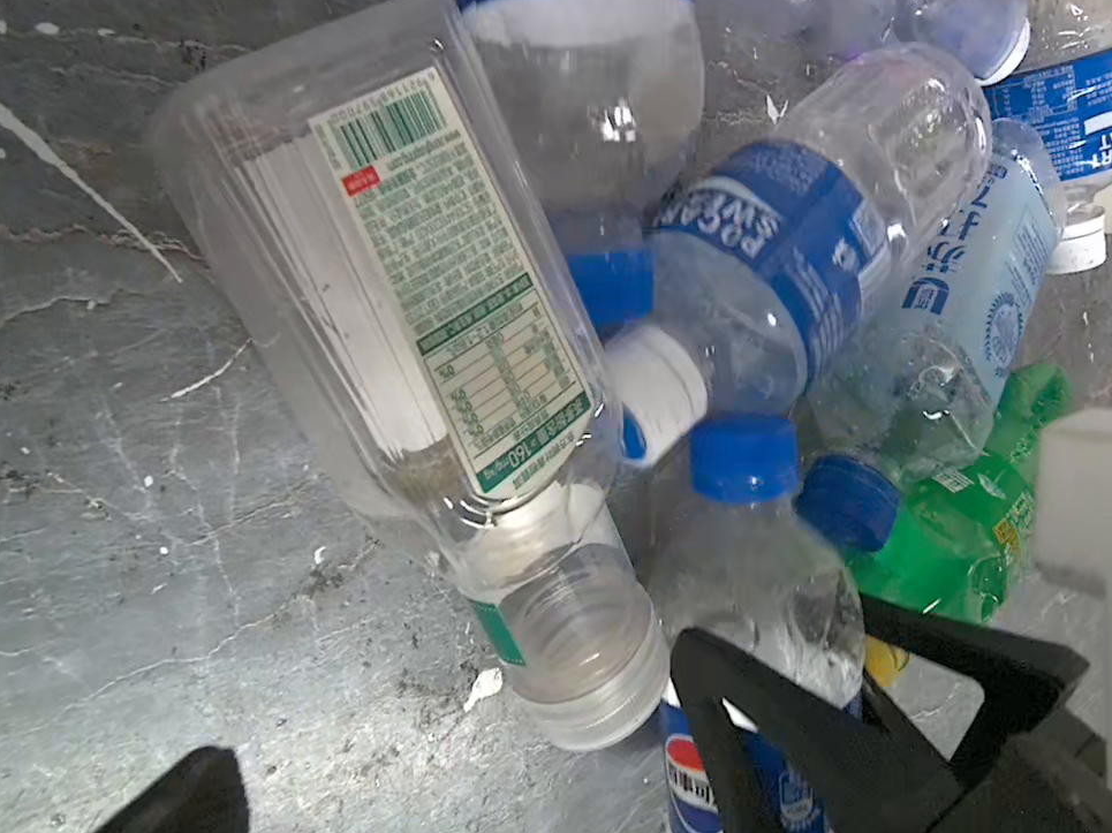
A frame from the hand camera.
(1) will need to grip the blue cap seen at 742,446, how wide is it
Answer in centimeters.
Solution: 3.0 cm.
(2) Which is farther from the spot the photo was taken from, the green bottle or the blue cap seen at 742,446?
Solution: The green bottle.
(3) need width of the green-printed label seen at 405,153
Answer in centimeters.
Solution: 2.7 cm.
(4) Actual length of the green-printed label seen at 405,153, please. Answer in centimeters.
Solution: 7.6 cm.
